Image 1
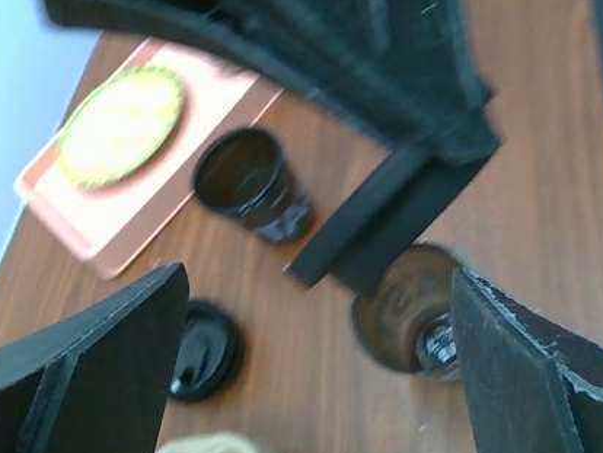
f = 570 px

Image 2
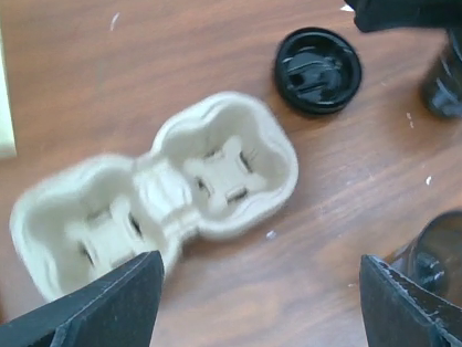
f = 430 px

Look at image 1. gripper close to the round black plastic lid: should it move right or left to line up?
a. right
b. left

b. left

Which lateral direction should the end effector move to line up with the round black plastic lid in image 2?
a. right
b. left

a. right

